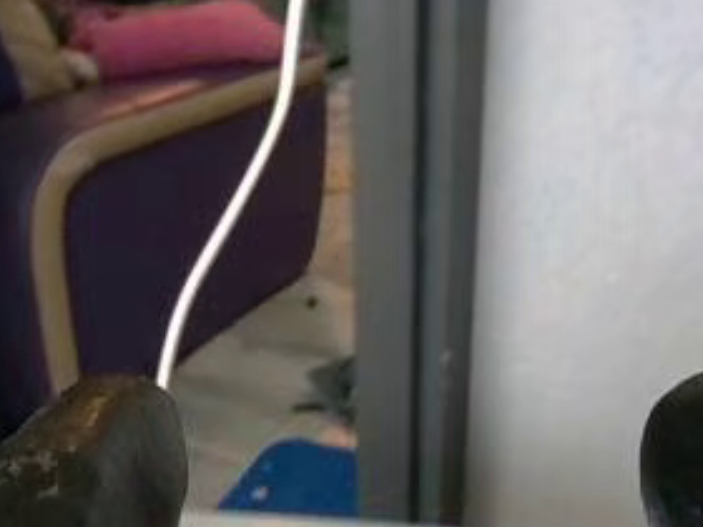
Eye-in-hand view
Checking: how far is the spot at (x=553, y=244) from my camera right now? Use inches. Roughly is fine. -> 28 inches
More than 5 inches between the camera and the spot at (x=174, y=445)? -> No
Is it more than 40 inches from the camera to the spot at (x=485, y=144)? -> No
